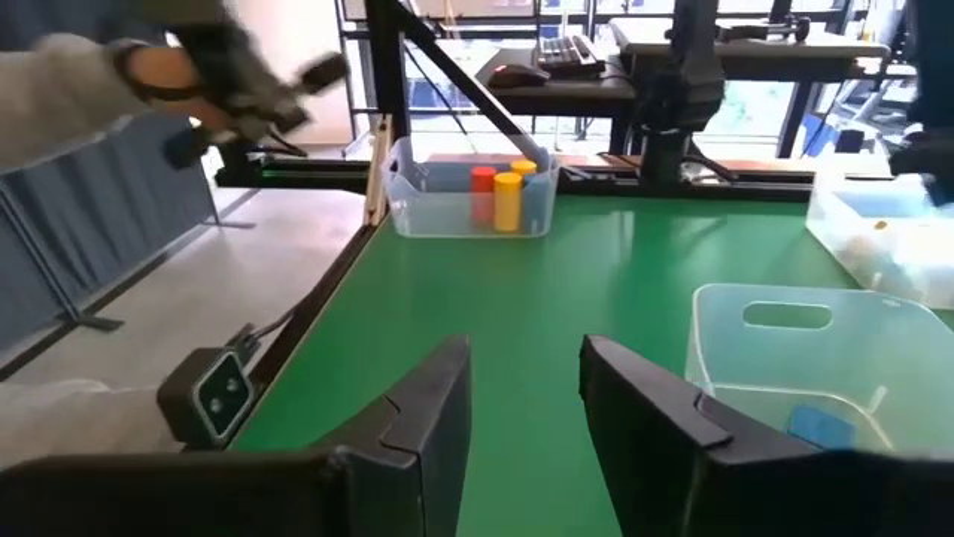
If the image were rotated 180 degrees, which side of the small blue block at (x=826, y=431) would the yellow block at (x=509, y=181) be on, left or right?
Right.
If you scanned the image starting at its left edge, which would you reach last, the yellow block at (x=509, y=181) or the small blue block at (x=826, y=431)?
The small blue block.
